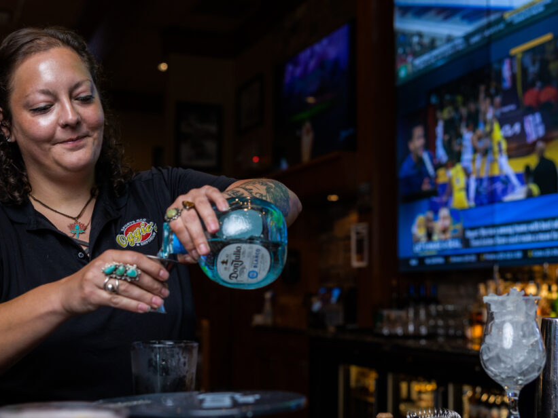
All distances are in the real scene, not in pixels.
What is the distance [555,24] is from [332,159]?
1.86m

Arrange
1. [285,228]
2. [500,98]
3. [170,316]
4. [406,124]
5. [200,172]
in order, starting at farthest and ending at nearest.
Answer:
[406,124], [500,98], [200,172], [170,316], [285,228]

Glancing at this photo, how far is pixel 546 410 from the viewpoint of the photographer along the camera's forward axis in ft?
3.48

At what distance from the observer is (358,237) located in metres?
4.54

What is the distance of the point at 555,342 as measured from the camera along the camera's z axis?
42.2 inches

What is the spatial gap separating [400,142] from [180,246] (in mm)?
3459

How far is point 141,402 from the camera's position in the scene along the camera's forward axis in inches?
29.5

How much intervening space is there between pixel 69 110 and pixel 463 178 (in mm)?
2744

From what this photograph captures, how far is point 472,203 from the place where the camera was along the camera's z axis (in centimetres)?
362

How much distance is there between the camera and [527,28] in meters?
3.27

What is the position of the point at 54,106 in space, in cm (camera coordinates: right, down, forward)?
(-39, -18, 129)

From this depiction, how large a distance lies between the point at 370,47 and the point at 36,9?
3.42 m

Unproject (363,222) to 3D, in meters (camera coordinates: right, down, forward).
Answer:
(0.52, 0.08, 4.49)

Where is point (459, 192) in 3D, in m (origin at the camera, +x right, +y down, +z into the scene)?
(0.92, -0.09, 3.73)

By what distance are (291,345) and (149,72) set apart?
4406 millimetres

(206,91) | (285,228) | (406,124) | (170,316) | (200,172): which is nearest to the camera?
(285,228)

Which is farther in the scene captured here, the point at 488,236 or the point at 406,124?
the point at 406,124

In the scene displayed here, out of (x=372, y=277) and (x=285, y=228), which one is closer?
(x=285, y=228)

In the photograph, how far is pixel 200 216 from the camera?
35.4 inches

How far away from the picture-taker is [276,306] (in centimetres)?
608

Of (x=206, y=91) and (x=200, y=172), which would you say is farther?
(x=206, y=91)

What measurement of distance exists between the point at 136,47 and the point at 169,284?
249 inches

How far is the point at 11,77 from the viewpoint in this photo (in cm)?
136
